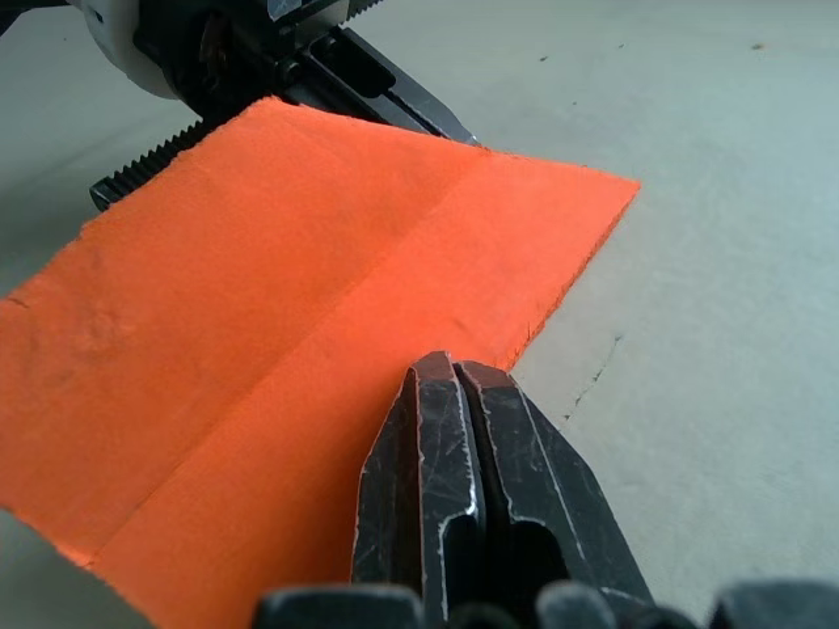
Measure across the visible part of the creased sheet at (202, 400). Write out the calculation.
Physical size: about 11.3 cm
Endpoints: (76, 561), (414, 133)
Apparent size = sqrt((414 - 76)^2 + (561 - 133)^2) = 545 px
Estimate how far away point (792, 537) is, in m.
0.090
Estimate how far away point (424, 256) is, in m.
0.124
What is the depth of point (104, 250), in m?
0.112
